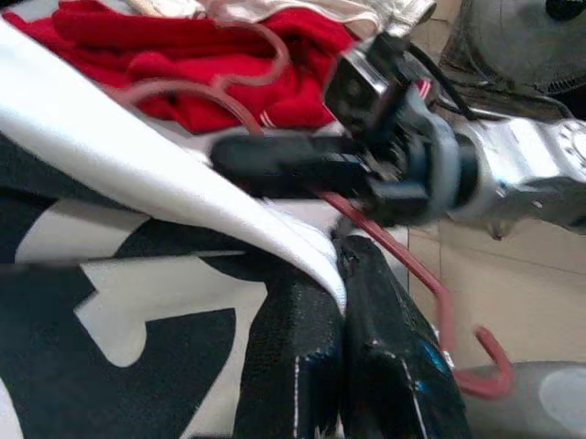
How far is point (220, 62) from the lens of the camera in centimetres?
43.3

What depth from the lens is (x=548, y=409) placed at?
0.312 metres

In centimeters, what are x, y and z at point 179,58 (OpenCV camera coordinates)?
(-14.8, -20.1, 45.6)

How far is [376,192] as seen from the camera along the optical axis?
18.6cm

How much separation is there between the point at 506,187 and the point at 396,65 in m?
0.090

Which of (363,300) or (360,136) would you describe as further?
(360,136)

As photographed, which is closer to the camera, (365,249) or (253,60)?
(365,249)

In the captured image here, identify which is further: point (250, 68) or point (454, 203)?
point (250, 68)

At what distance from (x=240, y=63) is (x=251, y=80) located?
0.035 metres

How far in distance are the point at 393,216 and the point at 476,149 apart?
0.202 feet

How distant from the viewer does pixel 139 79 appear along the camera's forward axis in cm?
40.4

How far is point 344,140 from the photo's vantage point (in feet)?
0.649

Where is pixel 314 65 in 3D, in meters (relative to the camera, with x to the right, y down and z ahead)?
(0.021, -0.196, 0.466)

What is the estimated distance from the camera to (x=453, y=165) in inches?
7.67

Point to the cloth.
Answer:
(137,301)

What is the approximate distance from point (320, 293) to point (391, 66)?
0.147 m

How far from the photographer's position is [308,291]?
6.7cm

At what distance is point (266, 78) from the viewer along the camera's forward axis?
0.435 m
